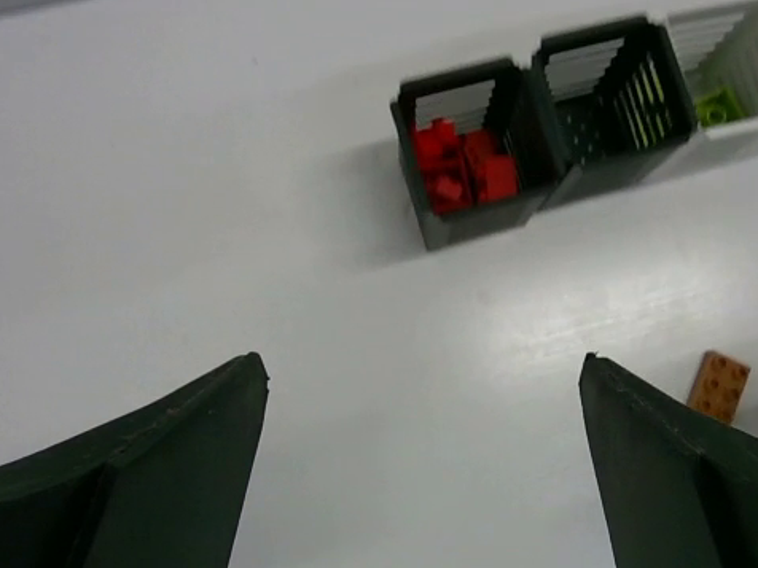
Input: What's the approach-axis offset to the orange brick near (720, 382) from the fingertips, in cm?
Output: About 15.2 centimeters
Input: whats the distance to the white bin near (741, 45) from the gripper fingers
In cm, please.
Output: About 39.1 centimeters
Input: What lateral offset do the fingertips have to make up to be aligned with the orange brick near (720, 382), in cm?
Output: 20.2 centimeters to the right
